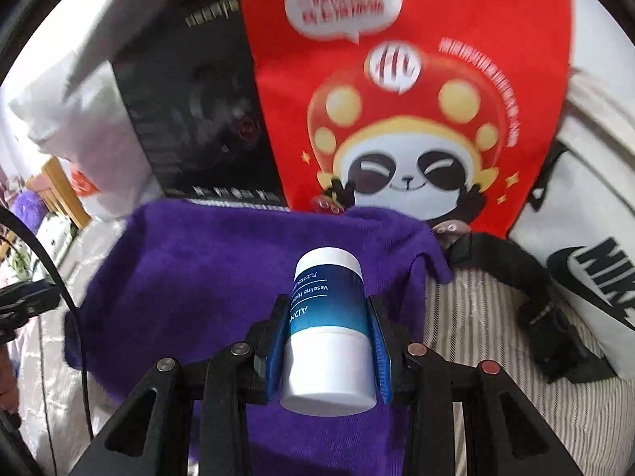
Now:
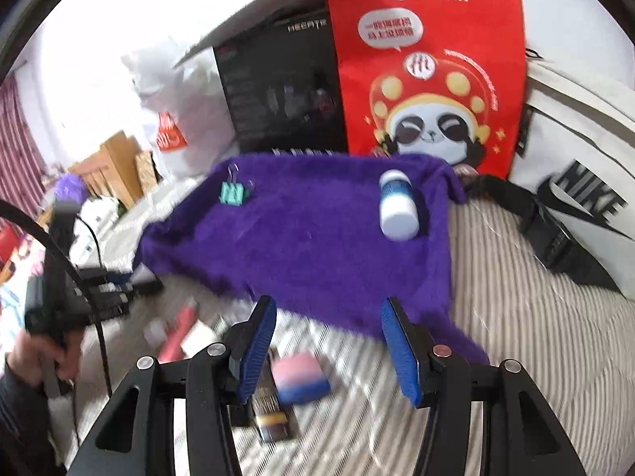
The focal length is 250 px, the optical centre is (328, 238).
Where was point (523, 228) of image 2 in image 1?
[522, 320]
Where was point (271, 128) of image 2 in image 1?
[186, 161]
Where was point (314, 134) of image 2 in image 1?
[238, 171]
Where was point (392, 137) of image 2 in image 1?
[343, 183]
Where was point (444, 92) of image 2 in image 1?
[434, 115]
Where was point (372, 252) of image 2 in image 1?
hidden
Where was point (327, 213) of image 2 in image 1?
[253, 309]
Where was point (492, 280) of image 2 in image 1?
hidden
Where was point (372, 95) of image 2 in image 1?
[311, 118]
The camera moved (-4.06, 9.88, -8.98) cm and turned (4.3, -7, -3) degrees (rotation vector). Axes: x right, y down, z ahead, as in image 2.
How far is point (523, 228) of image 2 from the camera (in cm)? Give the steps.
Same point in image 1: (522, 320)
Lens distortion: too large to triangulate
Depth by eye ≈ 21.8 cm
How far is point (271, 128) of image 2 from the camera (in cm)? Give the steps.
Same point in image 1: (186, 161)
Lens distortion: too large to triangulate
Depth by eye ≈ 37.0 cm
